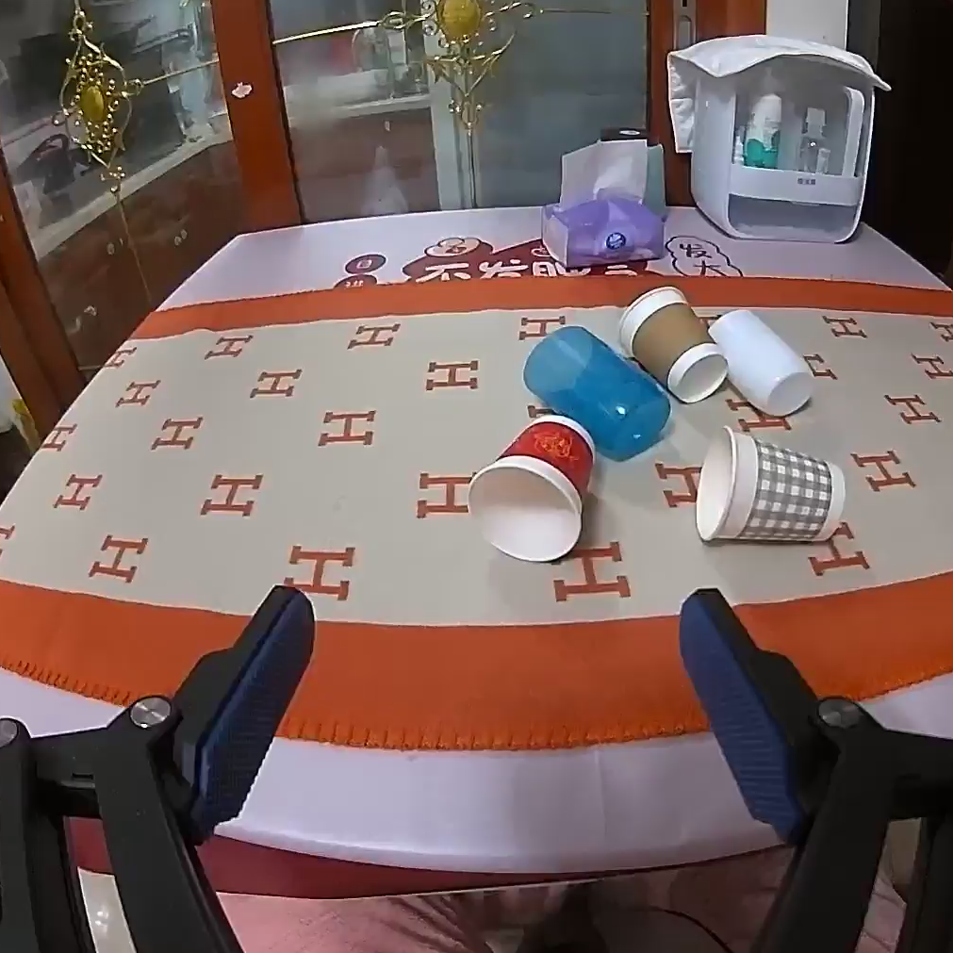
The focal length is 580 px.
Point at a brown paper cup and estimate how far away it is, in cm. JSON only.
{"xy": [663, 332], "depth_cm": 47.6}
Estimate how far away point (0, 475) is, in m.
1.19
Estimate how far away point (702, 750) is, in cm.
26.3
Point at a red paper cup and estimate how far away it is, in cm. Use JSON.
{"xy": [526, 498], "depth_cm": 35.4}
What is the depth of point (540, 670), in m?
0.31
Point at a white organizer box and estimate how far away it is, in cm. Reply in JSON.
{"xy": [720, 76], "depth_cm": 61.1}
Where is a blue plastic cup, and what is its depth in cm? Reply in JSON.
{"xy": [573, 369], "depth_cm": 44.0}
